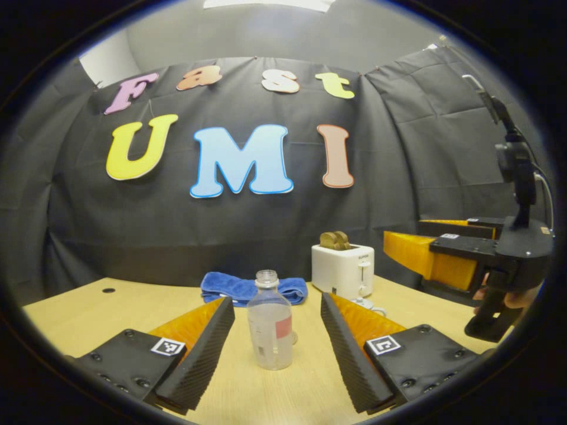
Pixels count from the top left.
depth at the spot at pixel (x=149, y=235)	58.9 cm
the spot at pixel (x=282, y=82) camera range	73.9 cm
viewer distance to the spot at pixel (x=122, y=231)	57.0 cm
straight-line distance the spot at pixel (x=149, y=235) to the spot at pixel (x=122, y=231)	15.2 cm
